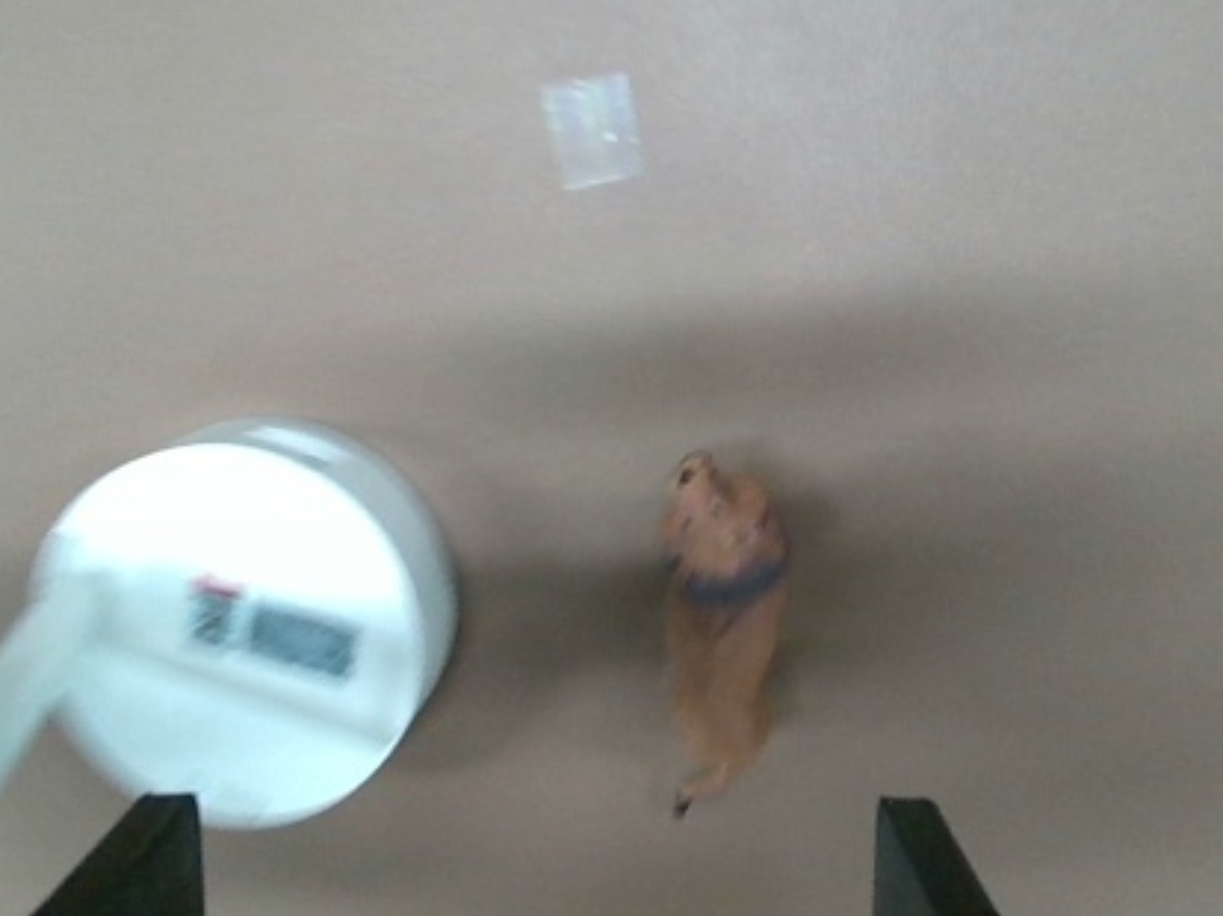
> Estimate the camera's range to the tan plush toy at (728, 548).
27.0 cm
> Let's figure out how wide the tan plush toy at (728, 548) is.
2.8 cm
